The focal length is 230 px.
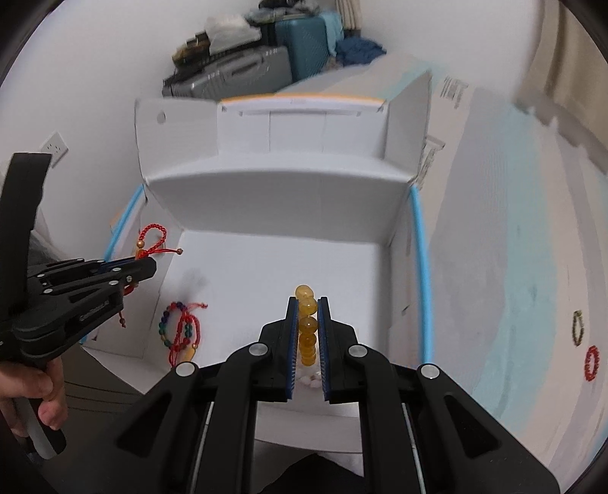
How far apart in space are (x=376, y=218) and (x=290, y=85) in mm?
824

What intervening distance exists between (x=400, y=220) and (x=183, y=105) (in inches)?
15.14

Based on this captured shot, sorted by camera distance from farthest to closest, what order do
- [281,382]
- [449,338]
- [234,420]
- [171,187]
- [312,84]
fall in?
[312,84] > [171,187] > [449,338] > [281,382] > [234,420]

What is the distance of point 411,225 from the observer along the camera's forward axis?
204 mm

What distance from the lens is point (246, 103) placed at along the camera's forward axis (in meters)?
0.39

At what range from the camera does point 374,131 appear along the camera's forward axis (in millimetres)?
393

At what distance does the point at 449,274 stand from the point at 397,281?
104 mm

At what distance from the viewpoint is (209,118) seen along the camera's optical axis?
0.39 metres

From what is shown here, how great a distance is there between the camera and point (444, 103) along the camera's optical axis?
60.2cm

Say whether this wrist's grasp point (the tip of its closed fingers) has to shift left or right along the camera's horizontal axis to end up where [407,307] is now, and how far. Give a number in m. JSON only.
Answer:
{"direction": "right", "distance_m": 0.086}

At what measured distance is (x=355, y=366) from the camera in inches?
2.78

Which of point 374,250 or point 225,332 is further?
point 374,250

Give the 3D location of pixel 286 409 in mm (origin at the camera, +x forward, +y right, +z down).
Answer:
(218, -28, 181)

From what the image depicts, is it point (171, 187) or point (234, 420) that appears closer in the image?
point (234, 420)

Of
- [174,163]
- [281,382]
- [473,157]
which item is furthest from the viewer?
[473,157]

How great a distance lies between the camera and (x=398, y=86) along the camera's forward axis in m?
0.66

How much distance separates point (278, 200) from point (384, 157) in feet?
0.84

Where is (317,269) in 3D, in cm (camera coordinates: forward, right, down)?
(30.3, 0.8, 2.7)

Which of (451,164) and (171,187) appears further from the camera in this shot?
(451,164)

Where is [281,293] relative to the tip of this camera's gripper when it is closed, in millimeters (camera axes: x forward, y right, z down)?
(161, -38, 20)

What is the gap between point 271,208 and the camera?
278 mm

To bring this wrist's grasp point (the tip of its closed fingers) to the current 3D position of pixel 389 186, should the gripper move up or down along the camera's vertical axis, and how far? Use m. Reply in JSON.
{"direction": "up", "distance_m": 0.099}

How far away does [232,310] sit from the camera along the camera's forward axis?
28.3cm

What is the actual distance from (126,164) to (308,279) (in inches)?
33.93

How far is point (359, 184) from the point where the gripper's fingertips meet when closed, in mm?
149

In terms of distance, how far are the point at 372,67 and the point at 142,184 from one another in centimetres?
98.5

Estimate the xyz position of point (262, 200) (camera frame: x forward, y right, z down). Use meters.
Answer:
(0.269, -0.058, -0.056)
